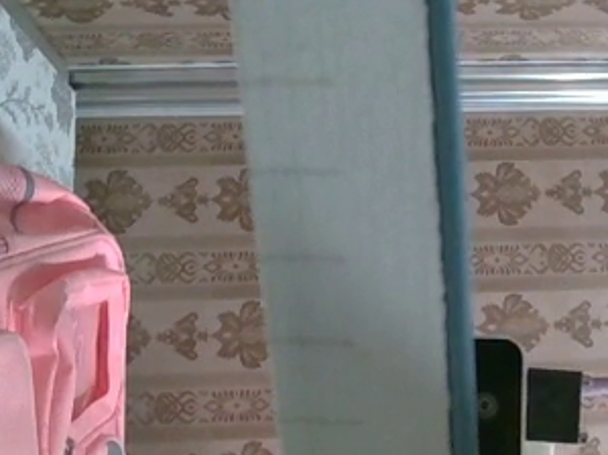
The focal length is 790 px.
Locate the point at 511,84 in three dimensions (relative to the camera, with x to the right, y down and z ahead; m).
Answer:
(0.220, -0.151, 0.829)

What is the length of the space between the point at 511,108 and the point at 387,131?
33.00 inches

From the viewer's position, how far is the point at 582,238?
0.813 m

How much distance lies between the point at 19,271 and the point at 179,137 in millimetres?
424

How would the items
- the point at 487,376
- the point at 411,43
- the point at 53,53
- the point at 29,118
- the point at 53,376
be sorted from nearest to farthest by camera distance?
the point at 411,43
the point at 487,376
the point at 53,376
the point at 29,118
the point at 53,53

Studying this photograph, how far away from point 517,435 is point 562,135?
67.0 cm

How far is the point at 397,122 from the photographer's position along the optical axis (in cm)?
4.5

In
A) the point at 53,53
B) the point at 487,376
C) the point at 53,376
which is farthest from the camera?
the point at 53,53

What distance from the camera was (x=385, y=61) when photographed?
1.77 inches

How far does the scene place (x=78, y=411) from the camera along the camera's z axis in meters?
0.521

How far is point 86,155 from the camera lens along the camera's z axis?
0.849 m

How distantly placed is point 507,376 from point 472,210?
0.610 metres

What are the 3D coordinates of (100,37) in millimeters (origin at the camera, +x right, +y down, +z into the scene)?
(-187, -176, 777)

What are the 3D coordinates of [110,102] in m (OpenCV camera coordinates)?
(-0.192, -0.125, 0.836)

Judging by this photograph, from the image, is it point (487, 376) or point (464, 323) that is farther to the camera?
point (487, 376)

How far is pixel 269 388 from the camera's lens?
0.784 metres

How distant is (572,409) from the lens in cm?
22.9

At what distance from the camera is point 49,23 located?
75.0 cm

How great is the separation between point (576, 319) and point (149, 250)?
0.443 m

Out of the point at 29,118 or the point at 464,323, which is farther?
the point at 29,118

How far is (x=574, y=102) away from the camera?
32.94 inches

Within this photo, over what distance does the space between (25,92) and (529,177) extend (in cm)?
49.2

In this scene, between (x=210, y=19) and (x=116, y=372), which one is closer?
(x=116, y=372)
